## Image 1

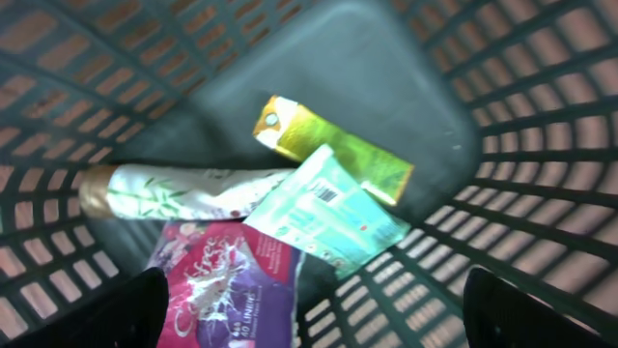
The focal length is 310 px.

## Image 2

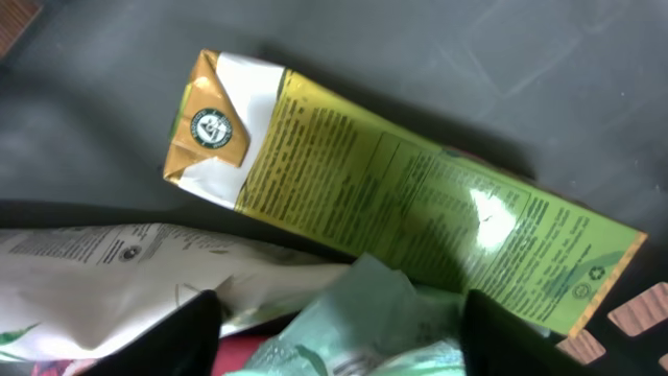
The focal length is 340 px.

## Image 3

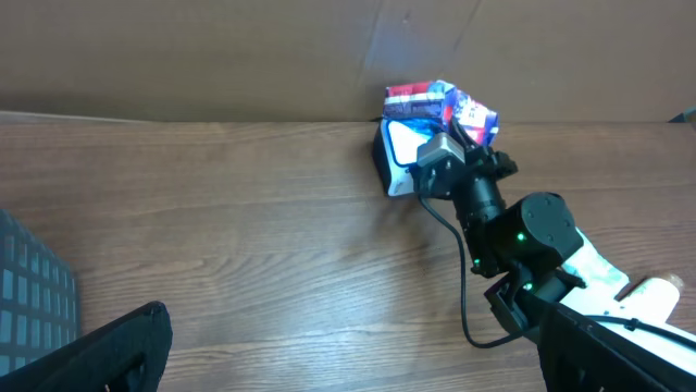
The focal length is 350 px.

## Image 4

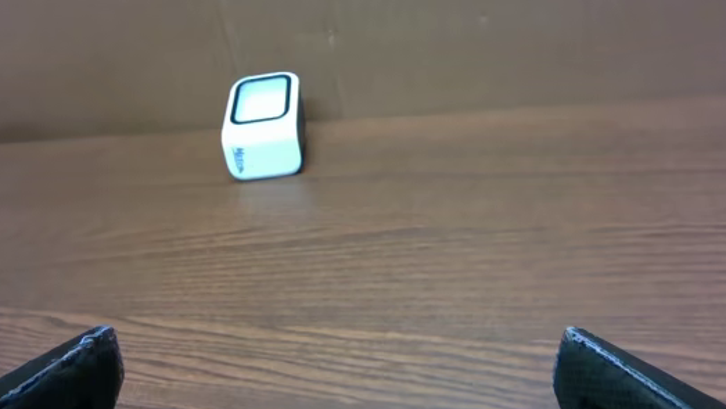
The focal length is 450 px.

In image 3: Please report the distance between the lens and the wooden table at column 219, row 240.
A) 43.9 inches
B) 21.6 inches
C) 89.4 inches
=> B) 21.6 inches
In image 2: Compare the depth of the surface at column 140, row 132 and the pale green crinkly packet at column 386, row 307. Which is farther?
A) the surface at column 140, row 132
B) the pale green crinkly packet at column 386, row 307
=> A) the surface at column 140, row 132
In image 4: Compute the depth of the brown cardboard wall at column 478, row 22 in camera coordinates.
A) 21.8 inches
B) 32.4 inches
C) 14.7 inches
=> A) 21.8 inches
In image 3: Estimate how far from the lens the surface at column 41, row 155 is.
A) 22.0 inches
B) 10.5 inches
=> A) 22.0 inches
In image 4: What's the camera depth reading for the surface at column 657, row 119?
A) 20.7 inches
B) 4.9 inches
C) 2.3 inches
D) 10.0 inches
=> A) 20.7 inches
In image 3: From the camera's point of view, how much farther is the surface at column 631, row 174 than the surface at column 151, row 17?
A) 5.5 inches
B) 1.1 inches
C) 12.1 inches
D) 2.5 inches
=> C) 12.1 inches
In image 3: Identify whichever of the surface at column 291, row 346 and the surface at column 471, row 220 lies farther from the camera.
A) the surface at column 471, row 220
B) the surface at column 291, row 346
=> B) the surface at column 291, row 346
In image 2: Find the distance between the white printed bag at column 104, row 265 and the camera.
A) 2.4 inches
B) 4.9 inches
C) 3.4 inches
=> B) 4.9 inches
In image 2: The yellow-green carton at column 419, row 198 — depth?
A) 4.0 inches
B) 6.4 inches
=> A) 4.0 inches
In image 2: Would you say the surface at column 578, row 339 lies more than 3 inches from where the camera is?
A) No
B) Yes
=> B) Yes
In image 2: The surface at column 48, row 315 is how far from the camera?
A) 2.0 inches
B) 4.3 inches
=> B) 4.3 inches
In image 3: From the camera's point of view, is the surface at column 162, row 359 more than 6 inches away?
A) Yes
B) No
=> B) No
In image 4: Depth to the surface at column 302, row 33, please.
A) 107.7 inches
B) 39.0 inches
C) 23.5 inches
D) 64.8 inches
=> C) 23.5 inches
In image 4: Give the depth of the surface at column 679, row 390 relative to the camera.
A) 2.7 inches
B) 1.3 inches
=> A) 2.7 inches
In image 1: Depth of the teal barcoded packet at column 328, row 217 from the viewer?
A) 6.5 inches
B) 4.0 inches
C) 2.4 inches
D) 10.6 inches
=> D) 10.6 inches
